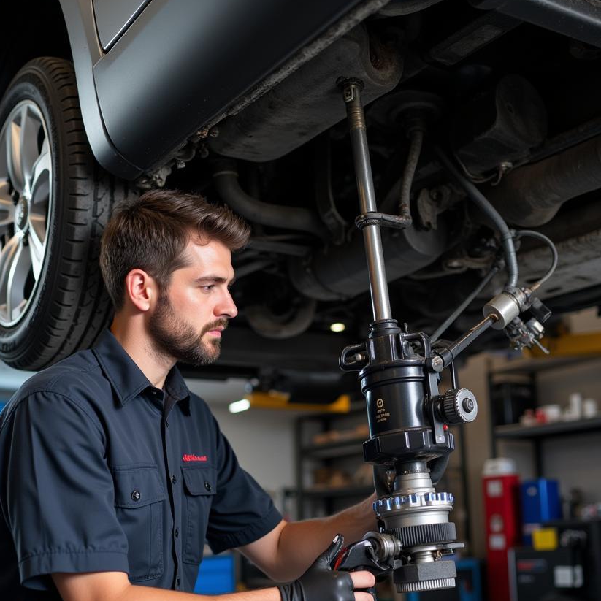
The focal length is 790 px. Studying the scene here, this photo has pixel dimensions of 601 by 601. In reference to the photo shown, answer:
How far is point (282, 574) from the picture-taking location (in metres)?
1.78

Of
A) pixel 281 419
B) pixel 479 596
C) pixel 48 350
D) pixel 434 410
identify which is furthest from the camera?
pixel 281 419

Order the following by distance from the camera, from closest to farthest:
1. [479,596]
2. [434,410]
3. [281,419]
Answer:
[434,410] → [479,596] → [281,419]

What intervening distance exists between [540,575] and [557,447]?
5.72 ft

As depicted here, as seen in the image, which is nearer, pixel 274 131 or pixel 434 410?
pixel 434 410

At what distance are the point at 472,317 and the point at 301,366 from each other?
614mm

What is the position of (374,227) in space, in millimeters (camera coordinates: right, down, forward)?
(123, -121, 1311)

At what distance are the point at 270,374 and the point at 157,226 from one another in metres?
1.53

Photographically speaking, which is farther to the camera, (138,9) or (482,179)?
(482,179)

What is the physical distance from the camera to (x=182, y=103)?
50.1 inches

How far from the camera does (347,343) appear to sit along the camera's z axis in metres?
2.79

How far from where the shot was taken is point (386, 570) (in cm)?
124

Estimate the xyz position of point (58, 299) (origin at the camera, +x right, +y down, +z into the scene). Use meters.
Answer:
(-0.50, 0.00, 1.63)

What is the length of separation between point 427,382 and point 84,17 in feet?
3.02

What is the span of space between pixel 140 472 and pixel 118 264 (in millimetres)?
397

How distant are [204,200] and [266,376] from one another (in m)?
1.51

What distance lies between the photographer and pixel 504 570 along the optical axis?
24.4 feet

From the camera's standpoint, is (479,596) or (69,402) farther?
(479,596)

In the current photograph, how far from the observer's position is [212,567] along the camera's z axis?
24.7ft

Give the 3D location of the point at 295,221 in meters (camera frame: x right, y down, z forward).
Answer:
(-0.01, -0.19, 1.88)

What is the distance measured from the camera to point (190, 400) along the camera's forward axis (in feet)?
5.57

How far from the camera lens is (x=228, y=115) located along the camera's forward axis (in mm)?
1304

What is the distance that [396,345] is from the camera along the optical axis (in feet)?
4.12
